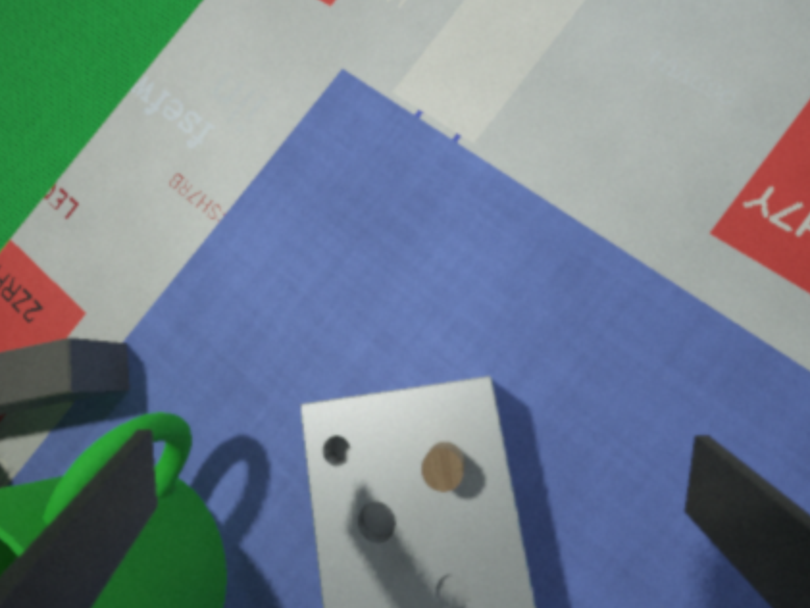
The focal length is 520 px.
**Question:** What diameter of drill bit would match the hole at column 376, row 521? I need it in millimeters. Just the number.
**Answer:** 12

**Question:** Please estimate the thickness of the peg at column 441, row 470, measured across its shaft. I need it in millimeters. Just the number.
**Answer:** 12

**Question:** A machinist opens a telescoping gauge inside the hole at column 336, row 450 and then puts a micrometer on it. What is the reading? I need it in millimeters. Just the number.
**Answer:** 10

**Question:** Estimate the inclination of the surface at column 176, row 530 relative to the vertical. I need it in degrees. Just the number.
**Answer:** 2

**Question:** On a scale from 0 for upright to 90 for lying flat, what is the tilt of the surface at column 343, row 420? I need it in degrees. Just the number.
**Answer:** 90

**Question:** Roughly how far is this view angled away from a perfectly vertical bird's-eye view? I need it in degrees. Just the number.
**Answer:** 11

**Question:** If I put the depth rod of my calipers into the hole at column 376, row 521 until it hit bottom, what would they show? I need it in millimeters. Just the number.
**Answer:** 9

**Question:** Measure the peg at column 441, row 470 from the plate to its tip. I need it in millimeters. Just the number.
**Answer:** 17

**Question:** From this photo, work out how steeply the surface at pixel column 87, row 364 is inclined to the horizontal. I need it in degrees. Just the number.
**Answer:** 90

